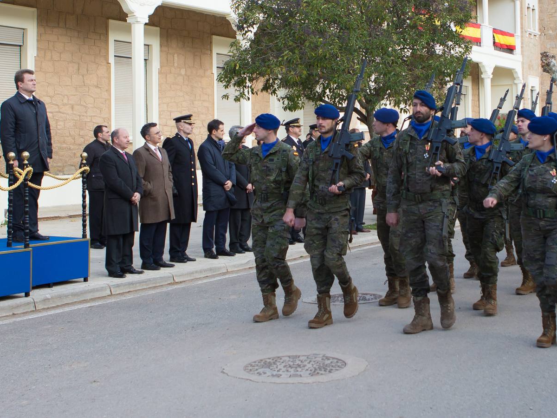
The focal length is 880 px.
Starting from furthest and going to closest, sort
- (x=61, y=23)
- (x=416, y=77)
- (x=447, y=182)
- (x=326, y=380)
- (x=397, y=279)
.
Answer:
(x=61, y=23), (x=416, y=77), (x=397, y=279), (x=447, y=182), (x=326, y=380)

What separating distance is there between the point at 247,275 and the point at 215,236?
182cm

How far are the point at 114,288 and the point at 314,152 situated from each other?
322 cm

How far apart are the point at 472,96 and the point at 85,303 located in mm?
28529

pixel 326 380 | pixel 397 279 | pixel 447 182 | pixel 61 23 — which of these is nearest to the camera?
pixel 326 380

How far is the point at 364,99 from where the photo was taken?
15.2 meters

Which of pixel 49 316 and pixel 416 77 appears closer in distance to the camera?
pixel 49 316

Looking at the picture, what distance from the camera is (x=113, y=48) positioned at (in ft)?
67.7

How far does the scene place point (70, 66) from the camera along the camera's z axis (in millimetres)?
19697

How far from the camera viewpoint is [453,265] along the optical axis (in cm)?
1004

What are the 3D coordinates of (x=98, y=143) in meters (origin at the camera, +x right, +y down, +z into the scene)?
(-2.42, -0.88, 11.79)

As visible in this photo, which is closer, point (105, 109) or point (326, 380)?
point (326, 380)

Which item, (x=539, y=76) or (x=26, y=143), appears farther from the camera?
(x=539, y=76)

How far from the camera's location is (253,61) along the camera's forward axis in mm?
15286

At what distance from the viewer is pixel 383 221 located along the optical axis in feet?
28.3

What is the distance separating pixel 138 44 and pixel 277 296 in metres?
10.7

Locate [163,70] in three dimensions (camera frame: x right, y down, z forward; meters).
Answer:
(-2.83, -3.40, 21.59)

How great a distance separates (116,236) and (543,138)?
204 inches

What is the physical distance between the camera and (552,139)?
22.3ft

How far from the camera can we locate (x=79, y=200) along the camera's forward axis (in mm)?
19288

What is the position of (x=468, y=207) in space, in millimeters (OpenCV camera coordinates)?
(1910, -12, 8812)

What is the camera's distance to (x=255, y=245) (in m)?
7.47

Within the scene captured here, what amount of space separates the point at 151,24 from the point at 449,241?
1538cm
